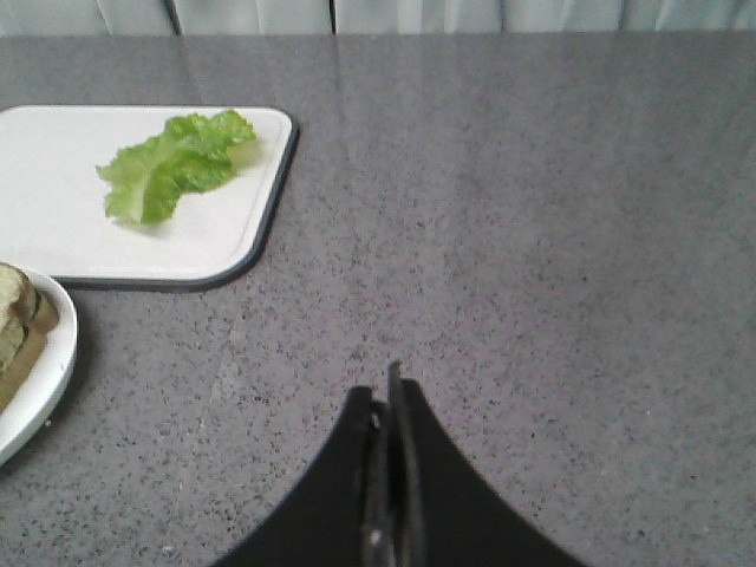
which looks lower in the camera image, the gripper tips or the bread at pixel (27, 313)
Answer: In the camera image, the gripper tips appear lower than the bread at pixel (27, 313).
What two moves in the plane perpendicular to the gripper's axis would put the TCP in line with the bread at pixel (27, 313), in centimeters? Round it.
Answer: Move the gripper 22 centimetres left and 8 centimetres down.
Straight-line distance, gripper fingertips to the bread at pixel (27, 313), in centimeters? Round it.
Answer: Around 33 centimetres to the bread at pixel (27, 313).
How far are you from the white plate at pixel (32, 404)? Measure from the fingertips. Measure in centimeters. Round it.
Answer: roughly 30 centimetres
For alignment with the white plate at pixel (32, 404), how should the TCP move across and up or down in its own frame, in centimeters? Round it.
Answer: Shift 20 centimetres left and 12 centimetres down.
